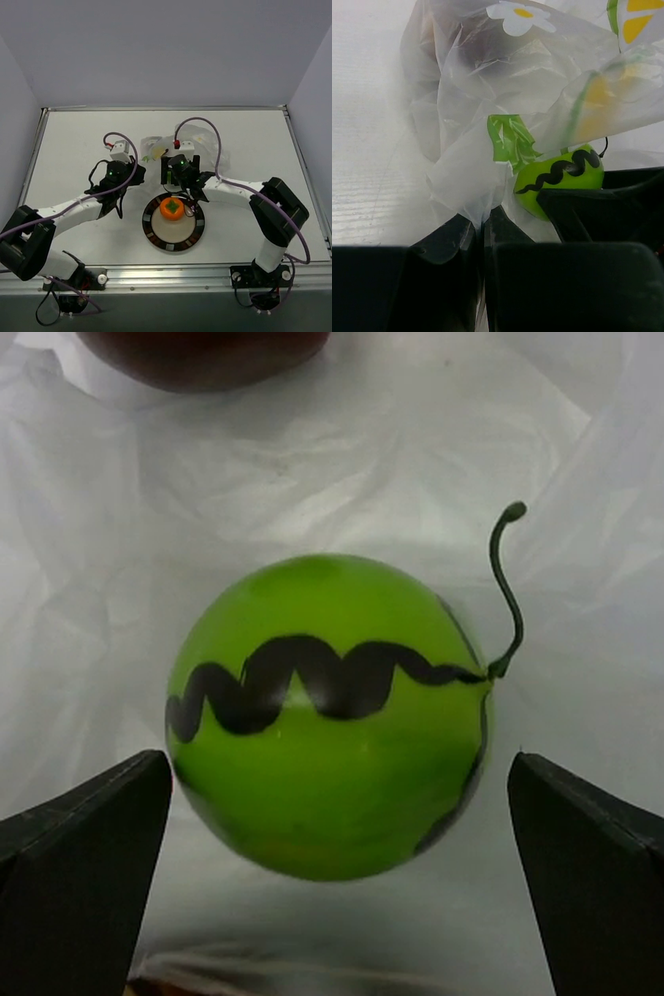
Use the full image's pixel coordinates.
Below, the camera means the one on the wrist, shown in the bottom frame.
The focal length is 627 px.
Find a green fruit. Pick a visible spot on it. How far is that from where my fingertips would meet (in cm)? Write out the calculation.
Where the fingertips would meet: at (336, 765), depth ≈ 14.9 cm
Green fruit: at (329, 719), depth ≈ 11.8 cm
Ahead = object depth − fingertip depth = 11.8 − 14.9 = -3.1 cm
Right of the fingertips ≈ -0.2 cm
Down from the fingertips ≈ -1.3 cm
Total distance = √(ahead² + right² + down²) = √((-3.1)² + (-0.2)² + (-1.3)²) = 3.4 cm
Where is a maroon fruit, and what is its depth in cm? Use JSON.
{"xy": [192, 332], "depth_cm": 17.3}
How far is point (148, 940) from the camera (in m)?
0.193
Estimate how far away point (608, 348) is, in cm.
20.2
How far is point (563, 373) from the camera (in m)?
0.204
